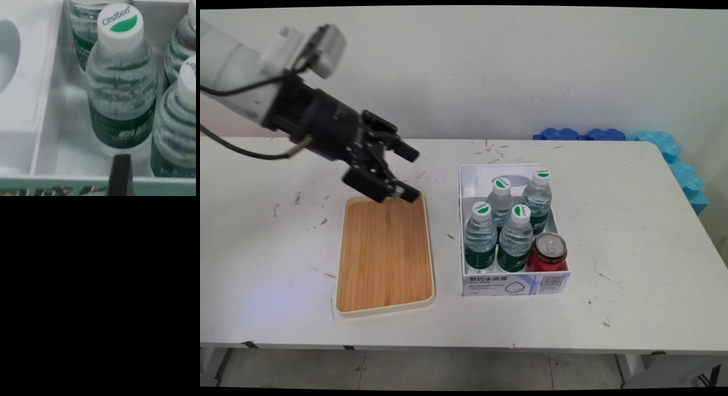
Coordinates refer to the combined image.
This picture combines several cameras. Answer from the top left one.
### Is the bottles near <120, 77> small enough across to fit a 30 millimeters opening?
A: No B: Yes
A: No

